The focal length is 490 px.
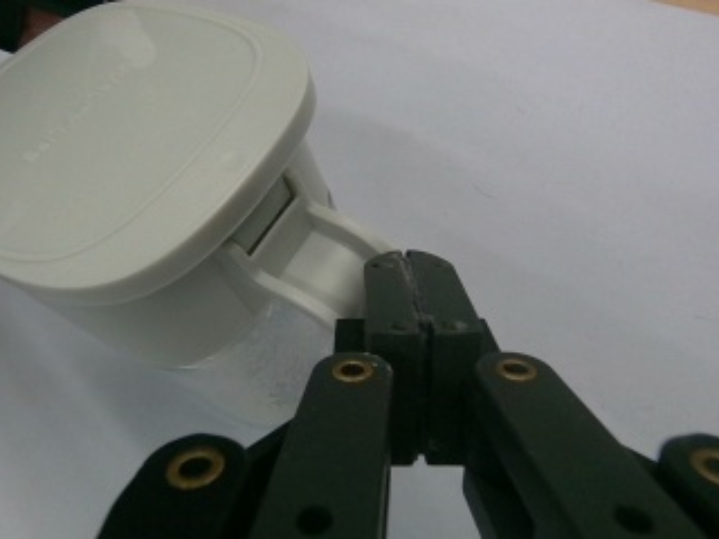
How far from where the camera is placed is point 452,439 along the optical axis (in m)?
0.080

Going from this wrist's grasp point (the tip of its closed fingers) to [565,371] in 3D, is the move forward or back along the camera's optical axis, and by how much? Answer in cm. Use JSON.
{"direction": "forward", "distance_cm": 5.5}

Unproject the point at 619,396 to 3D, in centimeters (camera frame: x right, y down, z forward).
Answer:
(8.6, 4.2, 15.9)

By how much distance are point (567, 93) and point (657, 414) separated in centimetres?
15.5

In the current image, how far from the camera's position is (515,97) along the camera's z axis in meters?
0.241

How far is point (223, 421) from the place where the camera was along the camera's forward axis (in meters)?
0.183

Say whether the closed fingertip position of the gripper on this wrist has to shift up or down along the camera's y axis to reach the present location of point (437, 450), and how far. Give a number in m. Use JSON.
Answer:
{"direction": "down", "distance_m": 0.024}

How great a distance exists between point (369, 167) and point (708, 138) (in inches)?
5.82

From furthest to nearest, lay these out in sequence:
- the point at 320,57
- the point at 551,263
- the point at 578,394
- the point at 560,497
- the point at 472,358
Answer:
the point at 320,57
the point at 551,263
the point at 578,394
the point at 472,358
the point at 560,497

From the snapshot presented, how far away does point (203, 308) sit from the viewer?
0.110 meters

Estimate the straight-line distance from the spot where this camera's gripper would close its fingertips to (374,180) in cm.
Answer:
12.8

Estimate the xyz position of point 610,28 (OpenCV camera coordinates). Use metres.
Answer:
(0.132, -0.127, 0.253)

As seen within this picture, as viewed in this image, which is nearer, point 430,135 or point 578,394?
point 578,394

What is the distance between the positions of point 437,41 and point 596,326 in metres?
0.186

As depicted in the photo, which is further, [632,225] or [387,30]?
[387,30]

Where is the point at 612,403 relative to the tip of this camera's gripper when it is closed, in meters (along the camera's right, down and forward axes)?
(0.073, 0.038, 0.046)

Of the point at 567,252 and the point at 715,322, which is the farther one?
the point at 567,252

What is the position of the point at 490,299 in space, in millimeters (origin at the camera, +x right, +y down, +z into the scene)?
(51, 12, 187)

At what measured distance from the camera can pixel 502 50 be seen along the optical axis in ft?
0.856

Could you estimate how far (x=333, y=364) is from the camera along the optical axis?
7.4 centimetres

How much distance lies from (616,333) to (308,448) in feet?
0.489

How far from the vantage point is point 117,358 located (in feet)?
0.681

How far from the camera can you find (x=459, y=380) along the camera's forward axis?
79 mm

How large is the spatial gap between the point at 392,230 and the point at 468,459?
0.144 metres

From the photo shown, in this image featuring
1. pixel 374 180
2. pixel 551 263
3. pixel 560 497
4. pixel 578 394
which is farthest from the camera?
pixel 374 180

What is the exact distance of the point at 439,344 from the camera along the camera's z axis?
79 mm

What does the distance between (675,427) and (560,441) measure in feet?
0.407
